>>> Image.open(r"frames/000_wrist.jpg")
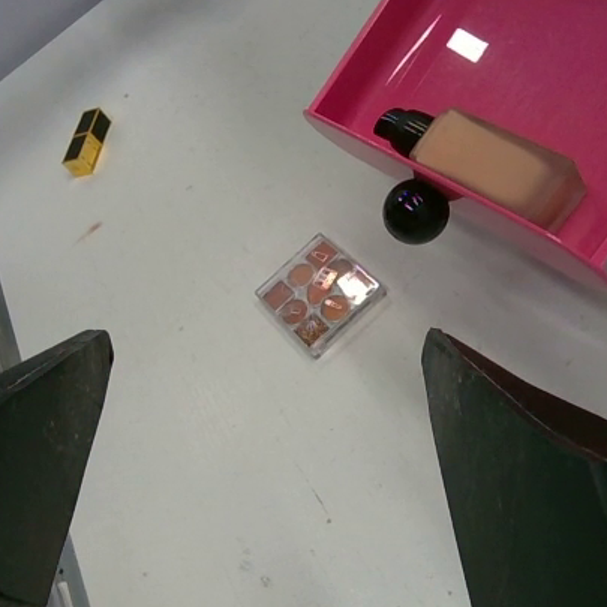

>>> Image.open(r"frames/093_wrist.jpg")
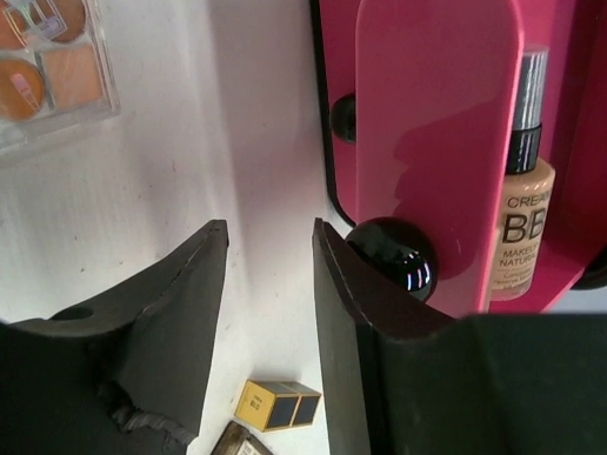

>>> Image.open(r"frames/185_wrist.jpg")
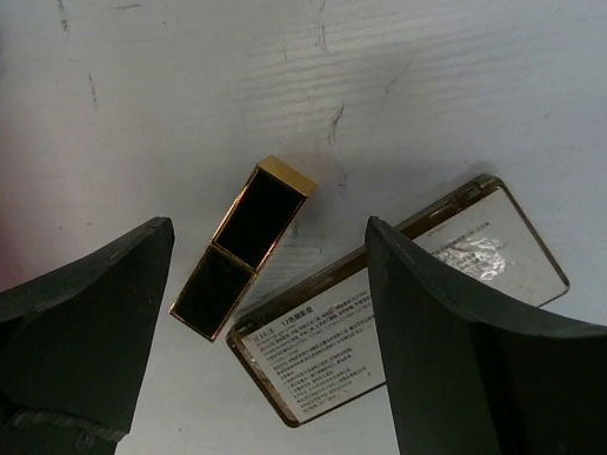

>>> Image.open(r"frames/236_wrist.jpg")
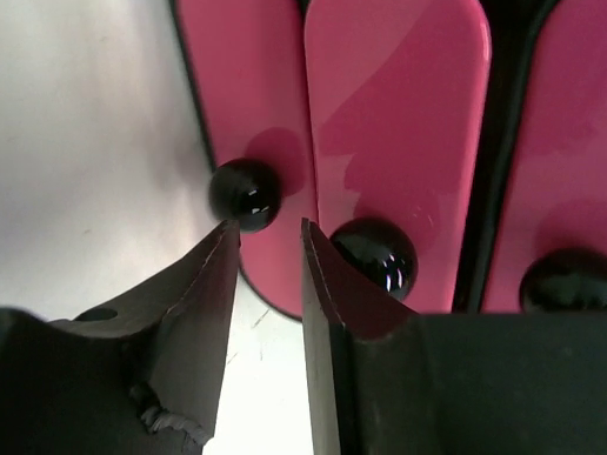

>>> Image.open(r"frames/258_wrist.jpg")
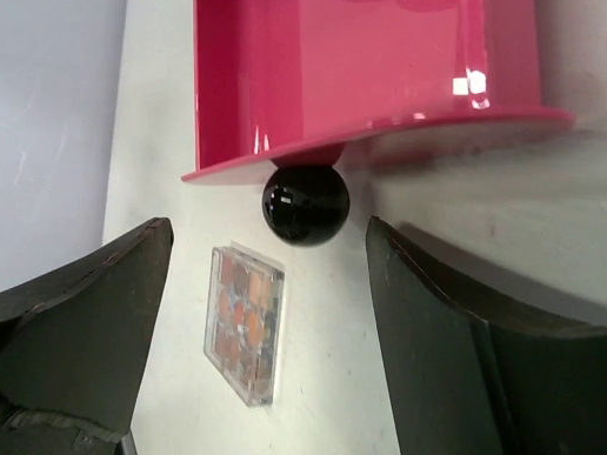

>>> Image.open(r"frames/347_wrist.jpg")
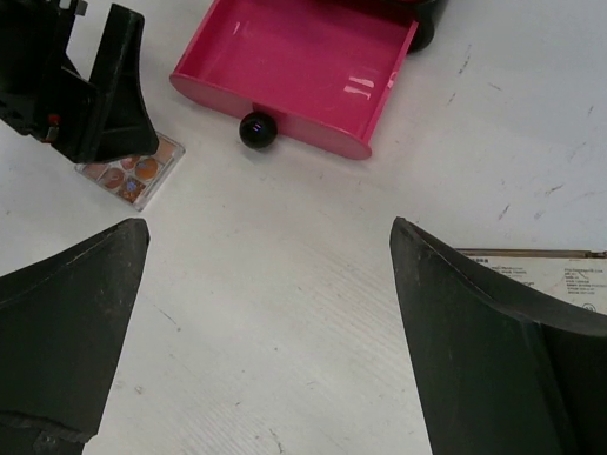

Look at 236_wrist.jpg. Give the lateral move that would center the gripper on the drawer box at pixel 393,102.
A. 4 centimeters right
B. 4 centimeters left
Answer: A
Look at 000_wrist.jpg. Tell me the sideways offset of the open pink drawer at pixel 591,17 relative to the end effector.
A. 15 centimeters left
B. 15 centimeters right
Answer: B
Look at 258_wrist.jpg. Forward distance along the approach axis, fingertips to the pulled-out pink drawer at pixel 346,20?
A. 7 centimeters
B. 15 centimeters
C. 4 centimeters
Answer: A
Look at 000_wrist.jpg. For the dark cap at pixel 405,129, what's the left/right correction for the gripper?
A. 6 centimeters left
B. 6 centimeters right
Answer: B
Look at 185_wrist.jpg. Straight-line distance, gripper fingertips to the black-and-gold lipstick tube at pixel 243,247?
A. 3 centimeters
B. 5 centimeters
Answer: A
